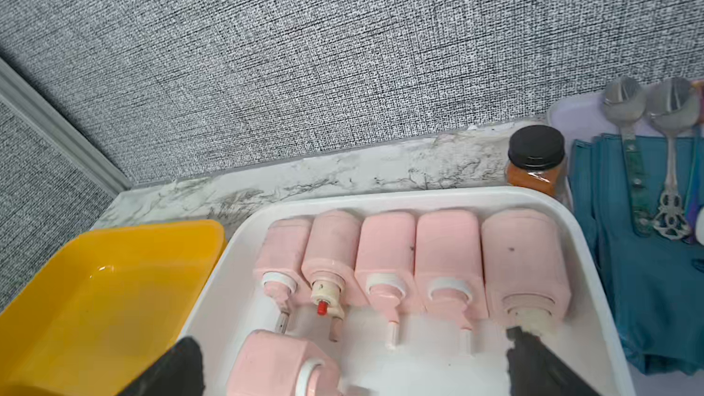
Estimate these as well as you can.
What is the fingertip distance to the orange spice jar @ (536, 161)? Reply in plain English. Distance is 241 millimetres.
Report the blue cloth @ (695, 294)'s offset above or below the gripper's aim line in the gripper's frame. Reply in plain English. Go 89 millimetres down.
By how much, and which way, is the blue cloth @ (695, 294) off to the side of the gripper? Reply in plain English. Estimate: 252 millimetres to the right.
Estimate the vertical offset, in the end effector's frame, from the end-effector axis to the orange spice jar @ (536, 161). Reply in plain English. Shift 20 millimetres down.
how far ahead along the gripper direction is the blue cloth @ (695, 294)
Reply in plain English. 113 millimetres along the approach axis.
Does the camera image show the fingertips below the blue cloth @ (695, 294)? Yes.
